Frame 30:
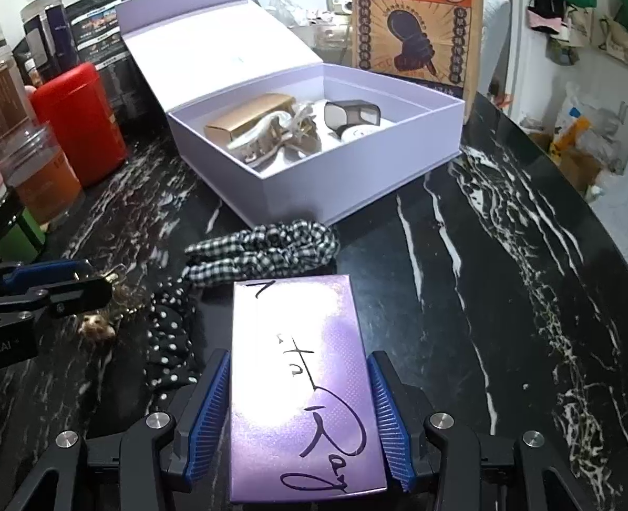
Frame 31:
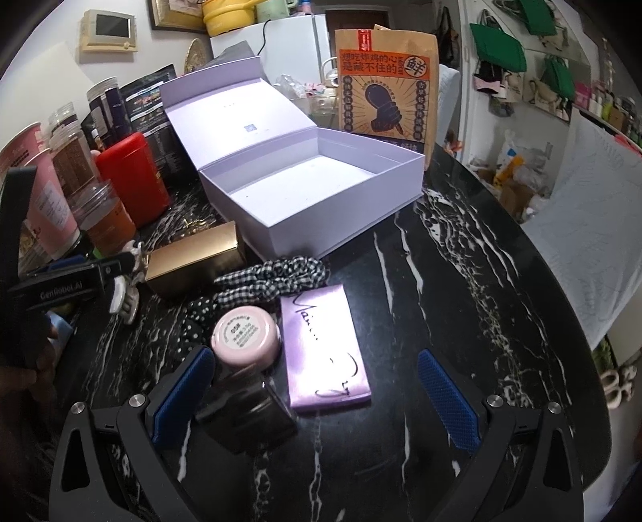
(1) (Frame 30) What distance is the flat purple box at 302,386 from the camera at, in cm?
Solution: About 10.3 cm from the camera.
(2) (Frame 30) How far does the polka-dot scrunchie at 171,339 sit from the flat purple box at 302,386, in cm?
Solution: roughly 8.4 cm
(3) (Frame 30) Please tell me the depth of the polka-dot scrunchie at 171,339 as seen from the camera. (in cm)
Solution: Roughly 15.1 cm.
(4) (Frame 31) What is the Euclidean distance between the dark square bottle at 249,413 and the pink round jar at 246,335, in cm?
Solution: Best guess: 6.1 cm.
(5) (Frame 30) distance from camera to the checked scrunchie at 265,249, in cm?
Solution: Somewhere near 19.0 cm.
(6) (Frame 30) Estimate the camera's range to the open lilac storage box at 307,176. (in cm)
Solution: About 19.6 cm.
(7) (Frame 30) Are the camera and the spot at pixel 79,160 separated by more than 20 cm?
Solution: yep
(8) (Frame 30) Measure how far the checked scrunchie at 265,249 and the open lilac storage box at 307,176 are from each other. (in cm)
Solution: Roughly 5.2 cm.
